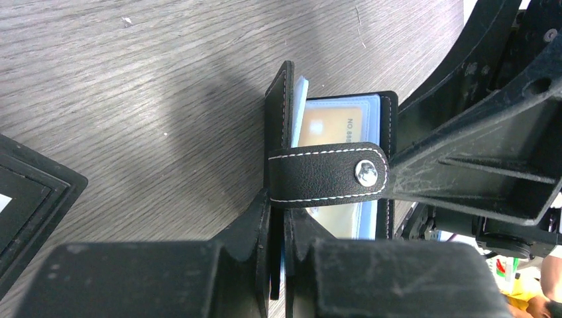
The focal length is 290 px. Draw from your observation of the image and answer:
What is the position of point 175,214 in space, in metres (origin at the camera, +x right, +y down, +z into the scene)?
(-0.056, 0.029, 0.151)

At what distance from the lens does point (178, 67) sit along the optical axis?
14.5cm

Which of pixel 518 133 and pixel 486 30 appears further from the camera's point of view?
pixel 486 30

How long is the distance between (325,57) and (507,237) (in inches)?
13.05

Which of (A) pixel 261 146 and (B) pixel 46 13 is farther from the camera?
(A) pixel 261 146

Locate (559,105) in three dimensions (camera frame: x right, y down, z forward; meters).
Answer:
(0.121, -0.024, 0.124)

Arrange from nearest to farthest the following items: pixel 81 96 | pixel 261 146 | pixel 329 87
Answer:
pixel 81 96 → pixel 261 146 → pixel 329 87

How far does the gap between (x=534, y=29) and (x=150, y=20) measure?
18.9cm

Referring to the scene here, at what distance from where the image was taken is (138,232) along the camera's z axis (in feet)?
0.45

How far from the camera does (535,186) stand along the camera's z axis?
0.441 feet

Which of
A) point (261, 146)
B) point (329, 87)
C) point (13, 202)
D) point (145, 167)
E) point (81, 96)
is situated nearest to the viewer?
point (13, 202)

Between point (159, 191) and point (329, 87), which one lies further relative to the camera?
point (329, 87)

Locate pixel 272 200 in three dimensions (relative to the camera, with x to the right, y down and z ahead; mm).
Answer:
(-3, 15, 105)

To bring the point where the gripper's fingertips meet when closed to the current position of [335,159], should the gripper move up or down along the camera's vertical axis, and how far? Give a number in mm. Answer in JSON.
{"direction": "up", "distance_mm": 19}

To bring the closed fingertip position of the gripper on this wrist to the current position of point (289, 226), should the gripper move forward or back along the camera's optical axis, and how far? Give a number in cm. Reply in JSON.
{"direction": "back", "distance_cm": 5.7}

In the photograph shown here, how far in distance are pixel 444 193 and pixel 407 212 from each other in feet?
0.90

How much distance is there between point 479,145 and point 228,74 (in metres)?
0.14

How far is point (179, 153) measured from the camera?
15.0cm

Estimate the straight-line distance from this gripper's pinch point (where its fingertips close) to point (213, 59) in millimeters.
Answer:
82

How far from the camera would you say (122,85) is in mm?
127

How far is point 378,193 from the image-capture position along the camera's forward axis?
0.10 m

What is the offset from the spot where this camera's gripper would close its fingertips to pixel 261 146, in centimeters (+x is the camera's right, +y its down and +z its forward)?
(-1.0, -2.7, 4.2)

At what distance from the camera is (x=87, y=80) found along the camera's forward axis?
0.12m

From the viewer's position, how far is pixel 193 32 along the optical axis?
149 mm

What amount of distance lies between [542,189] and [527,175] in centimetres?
1.3

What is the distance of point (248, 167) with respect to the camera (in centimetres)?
18.4

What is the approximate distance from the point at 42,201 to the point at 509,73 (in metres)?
0.22
